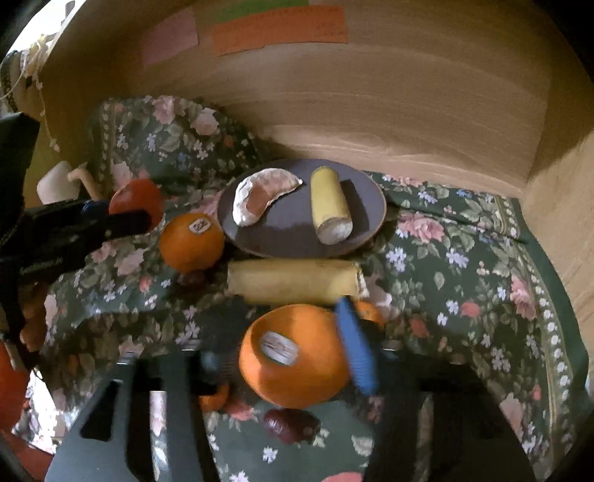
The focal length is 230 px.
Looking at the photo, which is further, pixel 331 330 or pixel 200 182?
pixel 200 182

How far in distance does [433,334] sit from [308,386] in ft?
0.39

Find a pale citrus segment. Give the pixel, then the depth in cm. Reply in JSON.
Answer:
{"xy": [260, 195], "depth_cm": 26.5}

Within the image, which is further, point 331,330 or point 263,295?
point 263,295

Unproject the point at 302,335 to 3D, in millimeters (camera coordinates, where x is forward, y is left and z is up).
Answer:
(108, -6, -44)

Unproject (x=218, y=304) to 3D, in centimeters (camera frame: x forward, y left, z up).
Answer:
(18.9, 6.3, -5.1)

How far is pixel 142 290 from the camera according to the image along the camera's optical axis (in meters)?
0.20

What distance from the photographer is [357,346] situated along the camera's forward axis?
0.08 metres

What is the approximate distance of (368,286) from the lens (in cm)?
18.8

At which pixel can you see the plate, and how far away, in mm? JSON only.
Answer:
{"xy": [290, 234], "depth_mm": 235}

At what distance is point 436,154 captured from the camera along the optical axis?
0.27 metres

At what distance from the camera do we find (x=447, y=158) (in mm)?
263

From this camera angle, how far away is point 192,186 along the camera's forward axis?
1.050ft

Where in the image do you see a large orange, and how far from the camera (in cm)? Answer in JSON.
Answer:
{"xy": [293, 356], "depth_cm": 9.9}

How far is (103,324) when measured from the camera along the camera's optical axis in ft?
0.53

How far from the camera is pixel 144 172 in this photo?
0.948 ft

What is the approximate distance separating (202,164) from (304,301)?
250mm

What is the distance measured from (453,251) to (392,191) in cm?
11.9

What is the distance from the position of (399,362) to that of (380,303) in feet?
0.38

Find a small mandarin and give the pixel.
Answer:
[214,399]

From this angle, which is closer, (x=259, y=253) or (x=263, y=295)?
(x=263, y=295)
